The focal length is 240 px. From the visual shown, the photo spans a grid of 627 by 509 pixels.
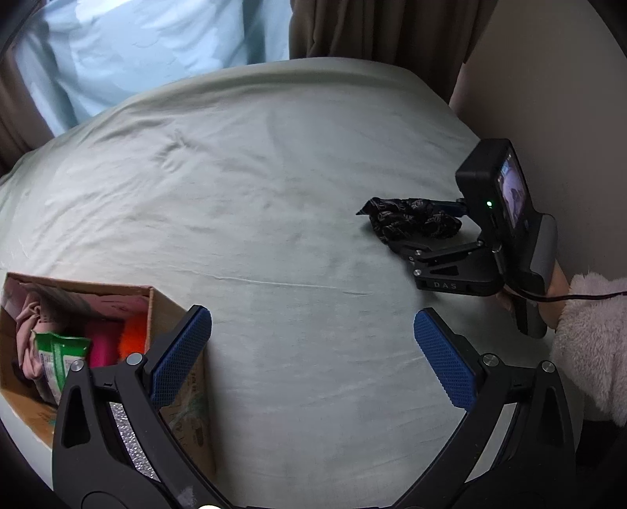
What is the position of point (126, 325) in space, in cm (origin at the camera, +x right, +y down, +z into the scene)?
(-16.0, 7.2, 15.0)

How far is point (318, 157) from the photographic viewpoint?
0.328 m

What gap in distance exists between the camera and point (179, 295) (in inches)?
8.80

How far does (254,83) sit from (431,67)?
56.9cm

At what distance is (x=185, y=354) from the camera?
0.272 ft

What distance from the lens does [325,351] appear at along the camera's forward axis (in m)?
0.202

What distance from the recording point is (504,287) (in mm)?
146

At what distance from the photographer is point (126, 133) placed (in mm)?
370

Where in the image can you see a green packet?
[58, 352]

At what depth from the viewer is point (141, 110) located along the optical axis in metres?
0.384

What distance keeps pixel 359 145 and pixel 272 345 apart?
0.300 m

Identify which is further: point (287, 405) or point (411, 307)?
point (411, 307)

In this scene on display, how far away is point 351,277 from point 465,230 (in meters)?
0.168

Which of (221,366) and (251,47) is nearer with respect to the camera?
(221,366)

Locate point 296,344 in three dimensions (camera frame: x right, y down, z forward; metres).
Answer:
(-0.015, 0.094, 0.205)

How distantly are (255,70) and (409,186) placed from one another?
405 mm

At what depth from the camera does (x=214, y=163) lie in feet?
1.057

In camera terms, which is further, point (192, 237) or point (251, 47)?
point (251, 47)
